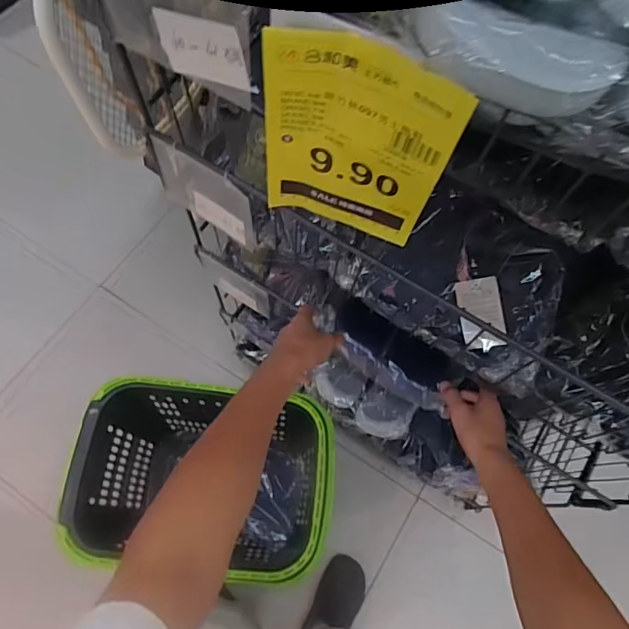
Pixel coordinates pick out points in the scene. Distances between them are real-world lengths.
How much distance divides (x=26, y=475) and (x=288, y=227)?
1515 millimetres

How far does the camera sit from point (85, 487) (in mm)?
1009

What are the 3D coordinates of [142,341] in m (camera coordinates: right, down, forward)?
(-0.662, 0.102, 1.878)

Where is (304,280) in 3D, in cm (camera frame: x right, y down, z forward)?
(-1.8, -6.2, 89.0)

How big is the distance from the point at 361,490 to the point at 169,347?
945mm

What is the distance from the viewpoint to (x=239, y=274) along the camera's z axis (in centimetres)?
86.4

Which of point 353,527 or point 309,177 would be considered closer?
point 309,177

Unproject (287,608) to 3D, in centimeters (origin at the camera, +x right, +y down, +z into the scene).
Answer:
(-7.2, 77.0, 127.8)

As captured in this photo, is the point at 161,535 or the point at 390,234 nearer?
the point at 161,535

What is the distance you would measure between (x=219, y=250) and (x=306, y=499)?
59.3 centimetres

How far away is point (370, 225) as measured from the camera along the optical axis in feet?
1.522

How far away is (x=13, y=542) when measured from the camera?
63.05 inches

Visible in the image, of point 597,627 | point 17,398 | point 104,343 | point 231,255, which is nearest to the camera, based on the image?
point 597,627

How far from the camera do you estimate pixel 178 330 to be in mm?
1913

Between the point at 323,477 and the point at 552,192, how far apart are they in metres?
0.735

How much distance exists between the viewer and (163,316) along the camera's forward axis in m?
1.877

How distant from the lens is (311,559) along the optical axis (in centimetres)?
95.4

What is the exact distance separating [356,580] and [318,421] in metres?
0.526

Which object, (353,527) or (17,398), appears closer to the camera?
(353,527)

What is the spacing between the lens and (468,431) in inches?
23.25

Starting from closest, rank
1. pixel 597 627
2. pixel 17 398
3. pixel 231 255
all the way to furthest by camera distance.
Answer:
pixel 597 627 → pixel 231 255 → pixel 17 398

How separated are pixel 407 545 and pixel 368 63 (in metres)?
1.352

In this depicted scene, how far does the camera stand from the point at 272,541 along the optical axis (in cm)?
110.6
